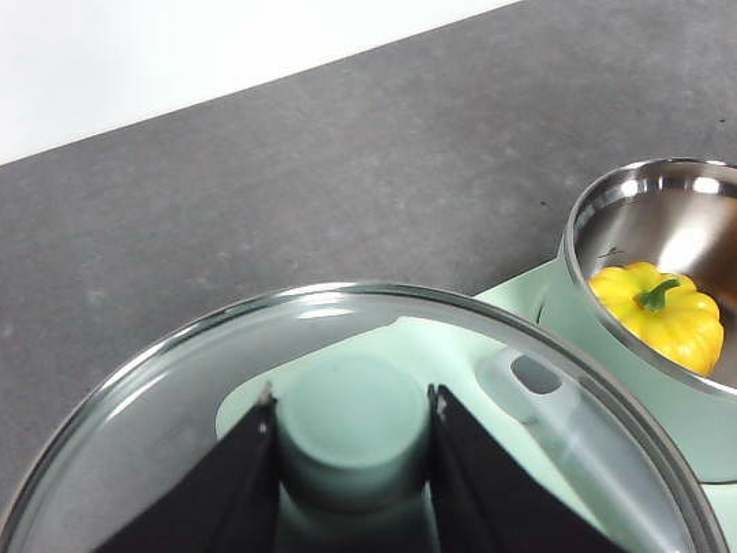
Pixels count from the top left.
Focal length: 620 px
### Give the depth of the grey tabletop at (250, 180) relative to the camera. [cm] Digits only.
55.2

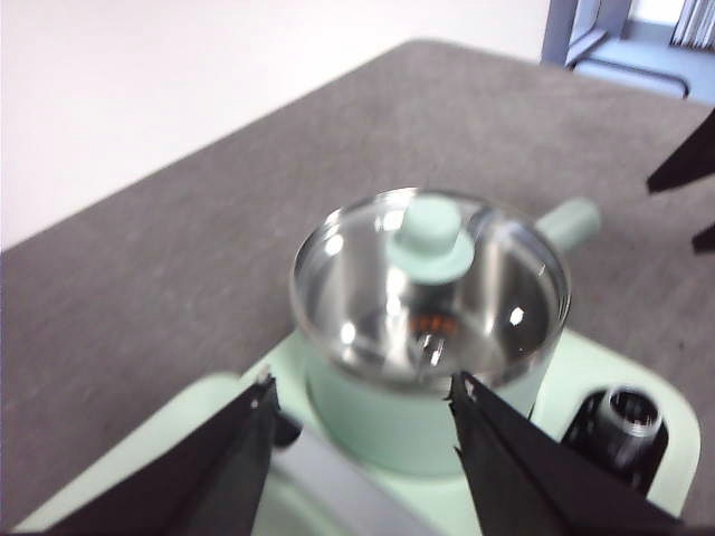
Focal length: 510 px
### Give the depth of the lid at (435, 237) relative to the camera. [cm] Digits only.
26.1

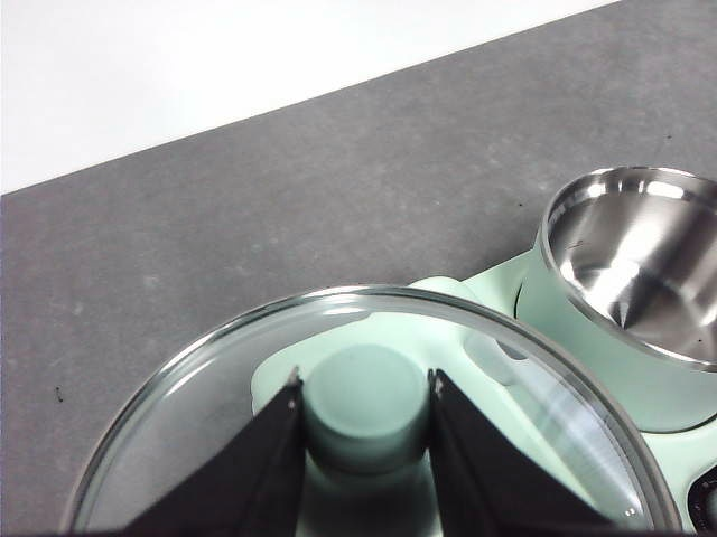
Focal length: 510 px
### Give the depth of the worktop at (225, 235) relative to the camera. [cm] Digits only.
50.6

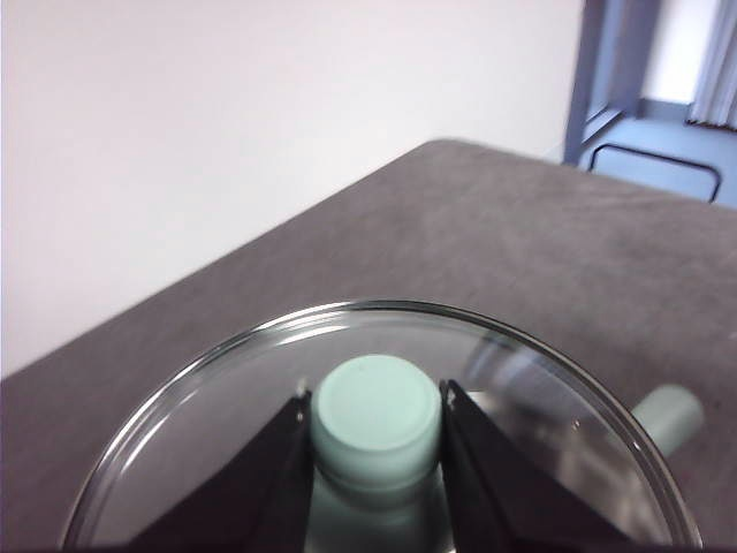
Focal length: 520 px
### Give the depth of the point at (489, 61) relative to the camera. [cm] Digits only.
100.1

